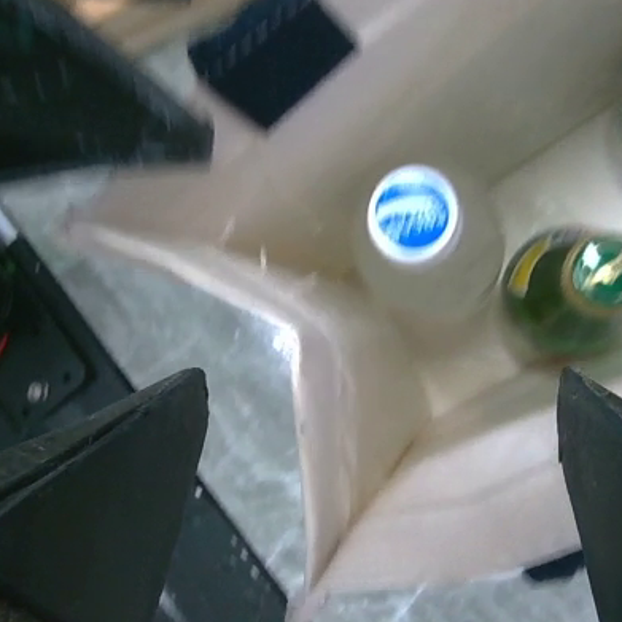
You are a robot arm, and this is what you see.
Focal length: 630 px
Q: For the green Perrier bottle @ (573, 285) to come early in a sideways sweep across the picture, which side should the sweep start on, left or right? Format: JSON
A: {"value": "right"}
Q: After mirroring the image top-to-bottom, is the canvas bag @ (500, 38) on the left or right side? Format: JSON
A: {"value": "right"}
